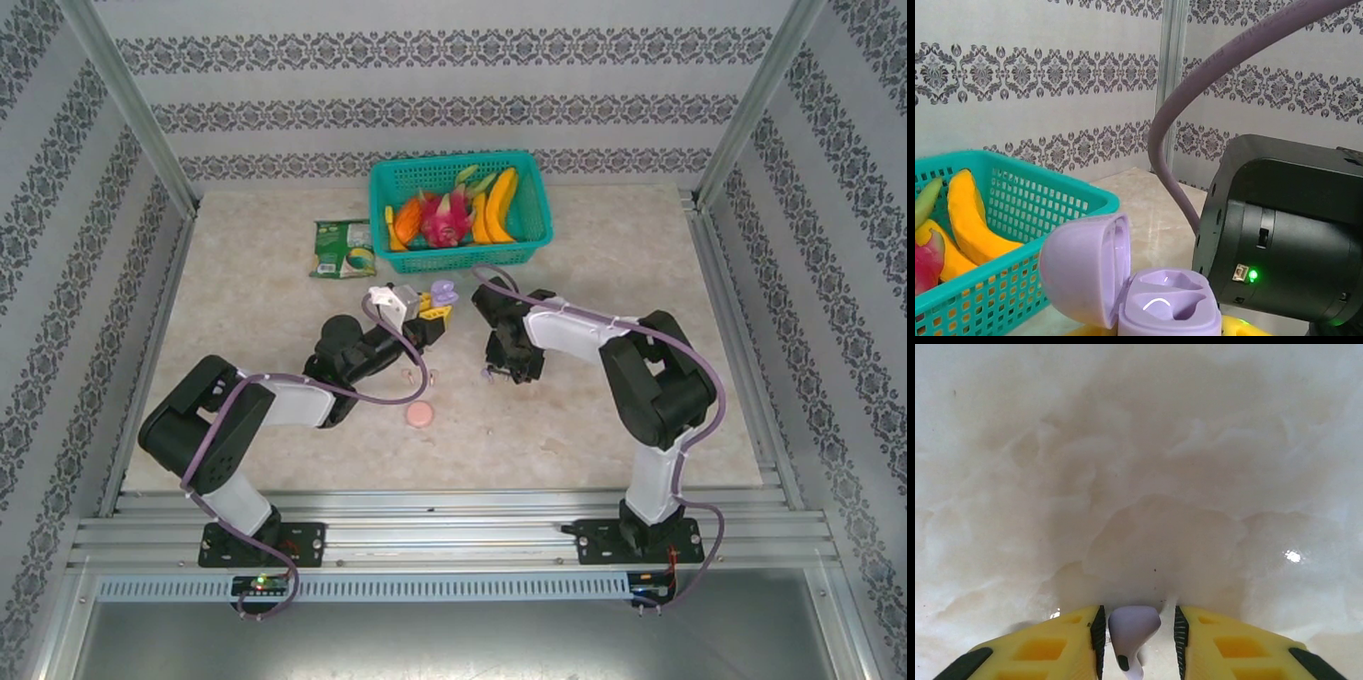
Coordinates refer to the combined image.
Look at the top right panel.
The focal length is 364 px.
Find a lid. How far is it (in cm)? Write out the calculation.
Pixel: (1082, 269)
Edge pixels: (1083, 218), (1086, 323)
Span in the image = sqrt((1086 - 1083)^2 + (323 - 218)^2) = 105 px
Actual span ≈ 2.0 cm
Distance from the camera = focal length * actual span / span in the image = 364 * 2.0 / 105 = 6.9 cm
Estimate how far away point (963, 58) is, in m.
0.46
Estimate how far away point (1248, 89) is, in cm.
69.4
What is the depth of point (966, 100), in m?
0.47
